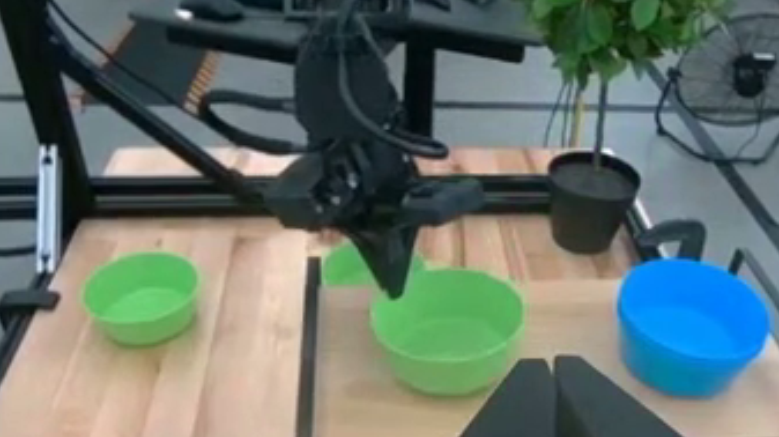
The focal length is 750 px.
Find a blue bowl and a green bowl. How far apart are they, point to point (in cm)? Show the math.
Blue bowl: pixel (690, 310), depth ≈ 63.1 cm
Green bowl: pixel (142, 292), depth ≈ 82.9 cm
Offset across the image ≈ 55.1 cm
Depth offset = 82.9 - 63.1 = 19.8 cm
Straight-line distance = √(offset across the image² + depth offset²) = √(55.1² + 19.8²) = 58.5 cm
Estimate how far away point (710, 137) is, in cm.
305.9
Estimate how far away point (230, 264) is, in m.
0.898
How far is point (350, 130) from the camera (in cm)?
48.3
